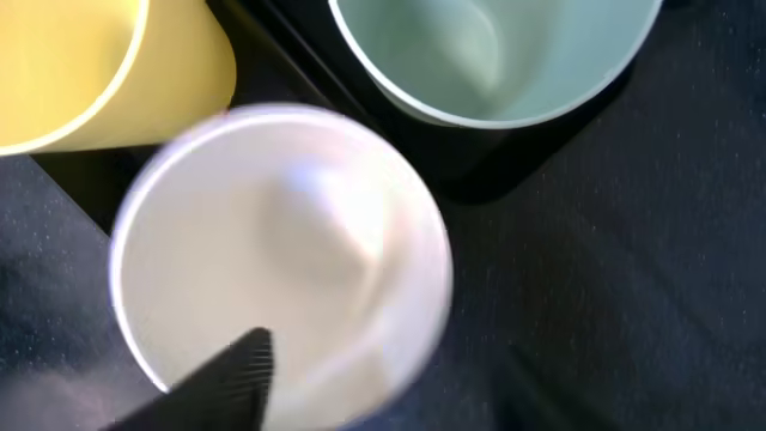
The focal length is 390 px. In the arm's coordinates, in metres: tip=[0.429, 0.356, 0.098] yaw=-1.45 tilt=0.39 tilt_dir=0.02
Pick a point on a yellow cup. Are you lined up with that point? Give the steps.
Yellow cup: at (126, 85)
Going straight down, the gripper lands at: (376, 272)
Gap right in the image ≈ -0.054 m
Gap up in the image ≈ 0.058 m
Image right, in the arm's axes = (cos(yaw), sin(yaw)) = (cos(-1.45), sin(-1.45)) = (0.121, -0.993)
Image up, in the arm's axes = (-sin(yaw), cos(yaw)) = (0.993, 0.121)
Move = gap right × image right + gap up × image up = -0.054 × (0.121, -0.993) + 0.058 × (0.993, 0.121) = (0.051, 0.061) m
Target = tip + move = (0.429, 0.356) + (0.051, 0.061) = (0.480, 0.417) m
Distance to move = √(0.051² + 0.061²) = 0.080 m
Lined up (within 0.02 m)? 0.080 ≥ 0.02, so no
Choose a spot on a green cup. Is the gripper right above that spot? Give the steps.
Green cup: at (480, 64)
Going straight down, the gripper lands at: (376, 272)
Gap right in the image ≈ 0.042 m
Gap up in the image ≈ 0.090 m
Image right, in the arm's axes = (cos(yaw), sin(yaw)) = (cos(-1.45), sin(-1.45)) = (0.121, -0.993)
Image up, in the arm's axes = (-sin(yaw), cos(yaw)) = (0.993, 0.121)
Move = gap right × image right + gap up × image up = 0.042 × (0.121, -0.993) + 0.090 × (0.993, 0.121) = (0.094, -0.031) m
Target = tip + move = (0.429, 0.356) + (0.094, -0.031) = (0.523, 0.325) m
Distance to move = √(0.094² + (-0.031)²) = 0.099 m
Lined up (within 0.02 m)? 0.099 ≥ 0.02, so no
